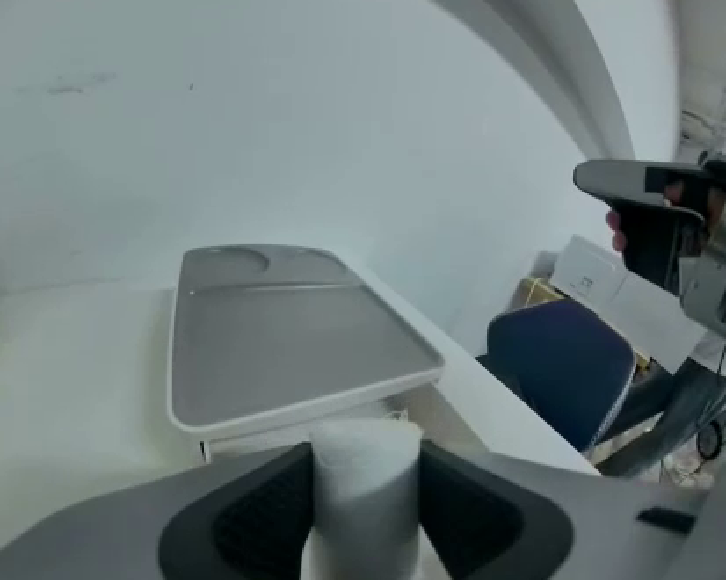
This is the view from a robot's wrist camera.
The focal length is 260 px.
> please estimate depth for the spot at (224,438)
11.4 cm
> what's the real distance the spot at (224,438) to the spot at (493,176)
80.7 cm
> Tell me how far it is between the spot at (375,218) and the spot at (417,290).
27.8 cm
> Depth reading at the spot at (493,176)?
67.4 cm
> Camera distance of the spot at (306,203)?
45.2 cm
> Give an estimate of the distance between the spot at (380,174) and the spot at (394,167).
3.6 cm
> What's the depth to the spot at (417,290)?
74.3 cm
